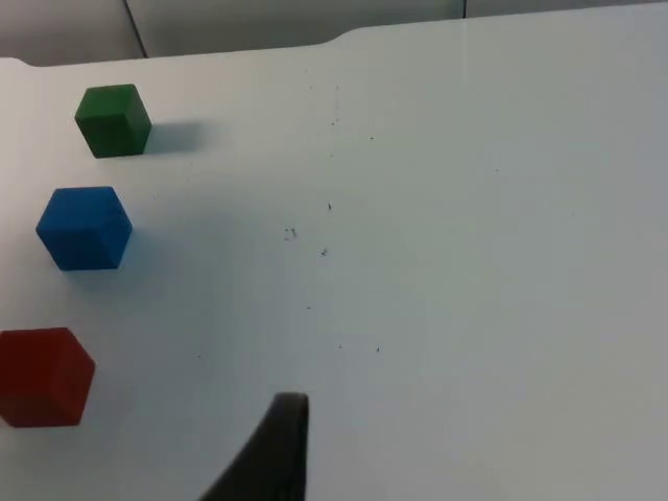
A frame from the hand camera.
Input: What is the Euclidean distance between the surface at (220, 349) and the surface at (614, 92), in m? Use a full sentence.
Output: The surface at (614, 92) lies at a distance from the surface at (220, 349) of about 0.450 metres.
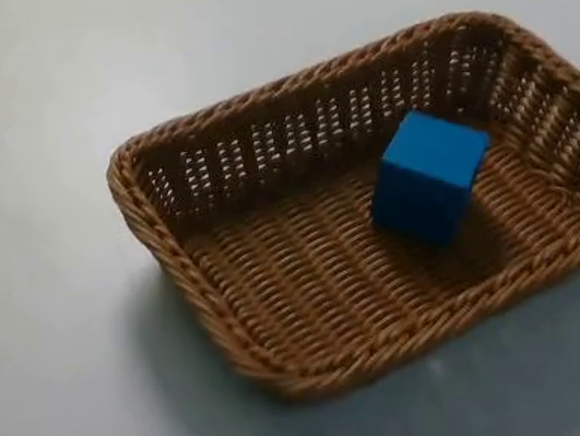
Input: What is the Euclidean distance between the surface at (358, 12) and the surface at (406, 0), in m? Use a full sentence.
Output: The surface at (406, 0) lies at a distance from the surface at (358, 12) of about 0.043 metres.
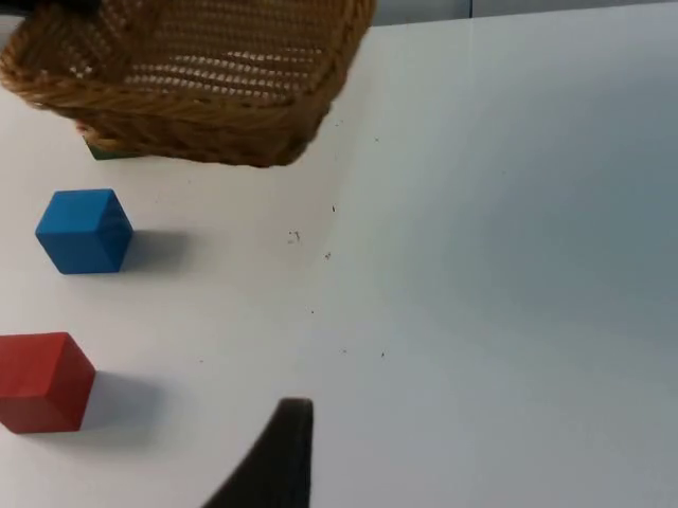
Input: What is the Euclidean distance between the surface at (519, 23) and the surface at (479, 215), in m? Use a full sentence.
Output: The surface at (479, 215) lies at a distance from the surface at (519, 23) of about 0.304 metres.
